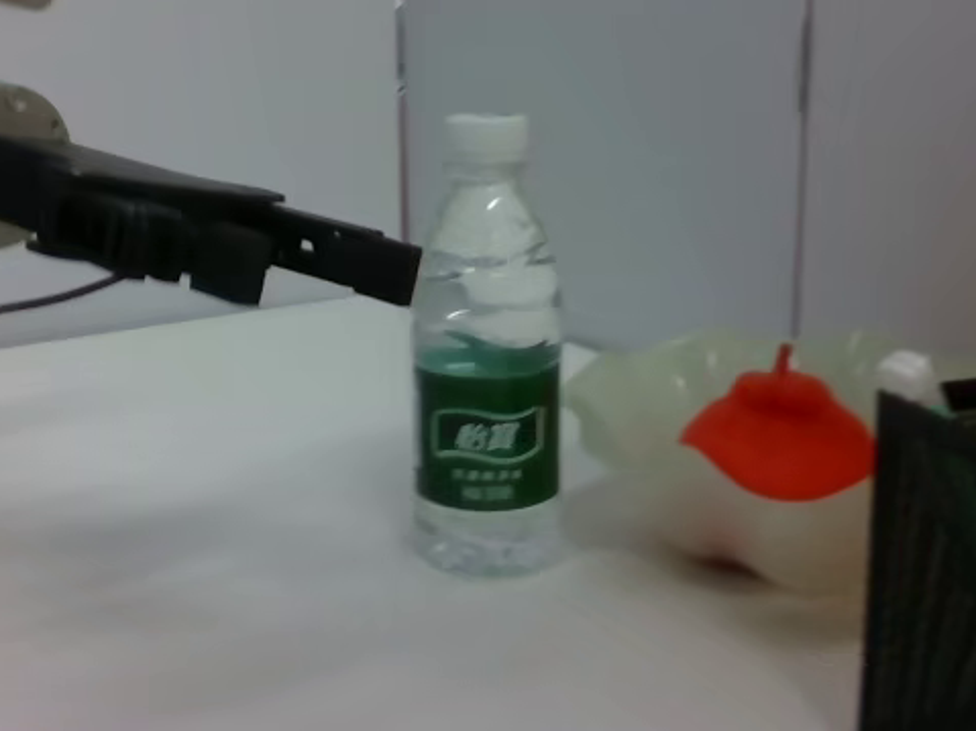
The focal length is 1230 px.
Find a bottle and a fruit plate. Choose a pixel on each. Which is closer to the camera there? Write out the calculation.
Bottle: pixel (490, 353), depth ~ 46.7 cm
Fruit plate: pixel (634, 396), depth ~ 57.6 cm
Depths: 46.7 < 57.6
Answer: bottle
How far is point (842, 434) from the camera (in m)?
0.487
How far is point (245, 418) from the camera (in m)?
0.694
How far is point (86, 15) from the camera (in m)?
0.869
